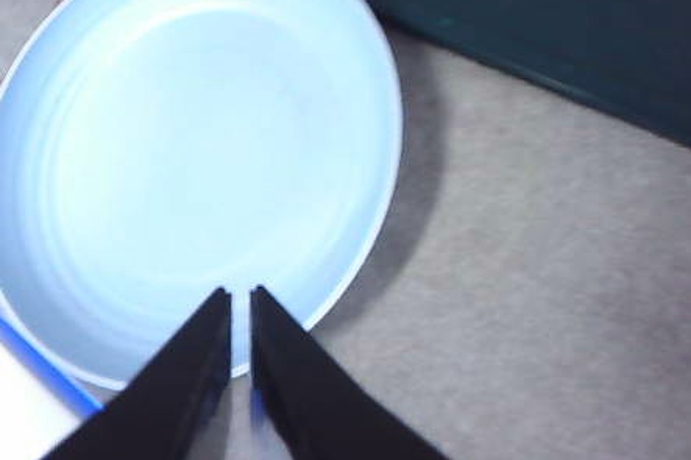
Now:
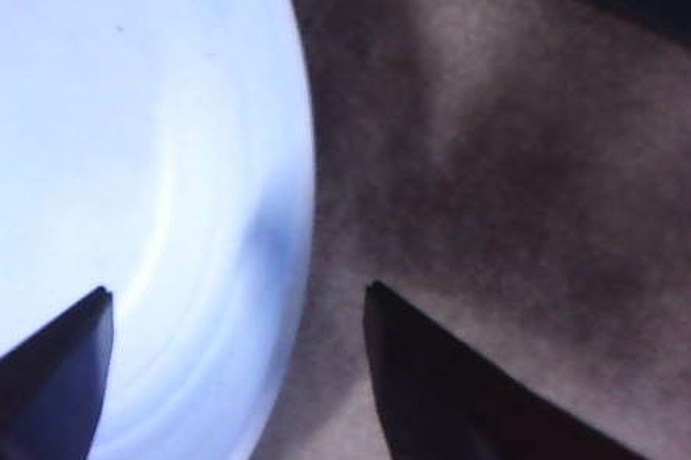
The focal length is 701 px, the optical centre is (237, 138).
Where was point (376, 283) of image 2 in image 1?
on the gripper
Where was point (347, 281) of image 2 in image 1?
[404, 208]
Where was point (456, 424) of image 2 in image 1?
on the gripper
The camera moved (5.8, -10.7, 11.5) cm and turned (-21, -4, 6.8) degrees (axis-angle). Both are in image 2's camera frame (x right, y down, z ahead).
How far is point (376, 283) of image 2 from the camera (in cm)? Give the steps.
Match in image 1: it moves with the camera, so can't triangulate
Depth ≈ 12.0 cm
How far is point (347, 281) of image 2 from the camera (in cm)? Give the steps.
Match in image 1: (404, 208)
Lens distortion: small
With the camera's turn undone = (404, 208) rotated by (21, 4, -6.8) degrees = (456, -80)
Disparity in y = -80 - 281 = -361 px
Pixels from centre = -80 - 138 = -218 px
Depth = (focal length × move down - pixels from centre × move ahead) / disparity = (701 × (-10.7) - (-218) × 11.5) / (-361) = (-7500.7 - (-2507)) / (-361) = -4993.7 / (-361) = 13.8 cm
